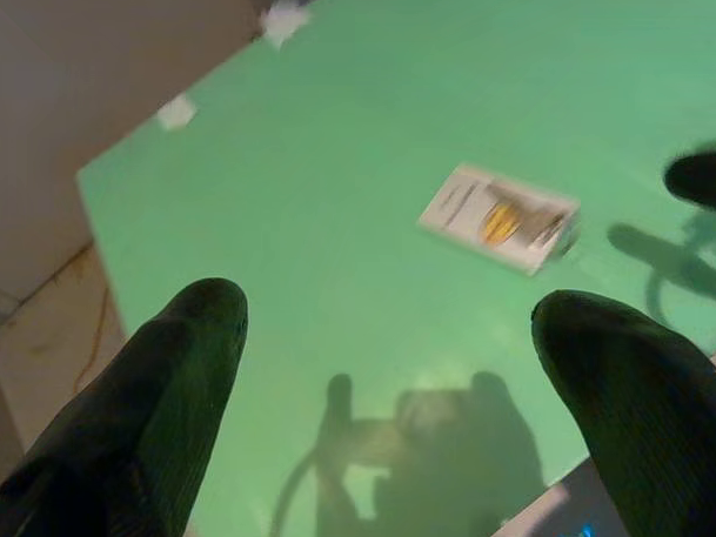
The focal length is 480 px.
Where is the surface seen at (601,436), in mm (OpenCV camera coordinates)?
(41, 28, 79)

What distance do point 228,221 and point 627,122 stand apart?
28.1cm

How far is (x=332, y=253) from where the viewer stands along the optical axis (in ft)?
1.038

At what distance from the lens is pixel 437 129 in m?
0.339

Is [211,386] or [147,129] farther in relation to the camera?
[147,129]

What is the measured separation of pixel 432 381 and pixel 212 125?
0.319 meters

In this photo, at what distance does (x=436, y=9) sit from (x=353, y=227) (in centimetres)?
22.8

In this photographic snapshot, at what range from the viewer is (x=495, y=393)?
0.785ft

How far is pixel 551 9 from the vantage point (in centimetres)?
36.2

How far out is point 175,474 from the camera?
67 mm

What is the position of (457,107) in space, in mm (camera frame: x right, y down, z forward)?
(72, -117, 343)

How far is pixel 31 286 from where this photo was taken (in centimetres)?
103.3

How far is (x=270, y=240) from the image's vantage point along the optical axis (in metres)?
0.341

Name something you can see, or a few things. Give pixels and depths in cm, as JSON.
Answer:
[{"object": "hook", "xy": [500, 220], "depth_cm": 28.3}]

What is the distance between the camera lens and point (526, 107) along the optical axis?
322 millimetres

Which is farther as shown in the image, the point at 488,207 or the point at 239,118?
the point at 239,118

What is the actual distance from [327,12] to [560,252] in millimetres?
350

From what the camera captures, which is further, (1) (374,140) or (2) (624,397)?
(1) (374,140)
